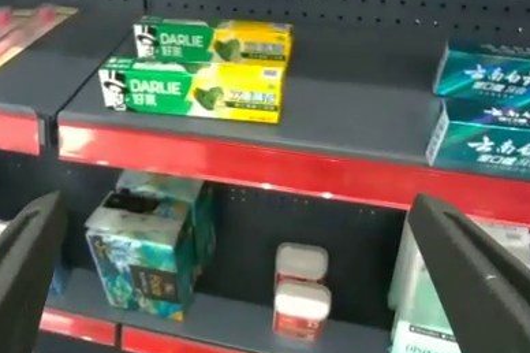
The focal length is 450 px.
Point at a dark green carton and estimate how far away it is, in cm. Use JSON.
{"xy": [146, 252], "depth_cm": 61.3}
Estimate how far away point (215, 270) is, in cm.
79.0
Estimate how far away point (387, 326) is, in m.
0.72
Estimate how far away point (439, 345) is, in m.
0.65
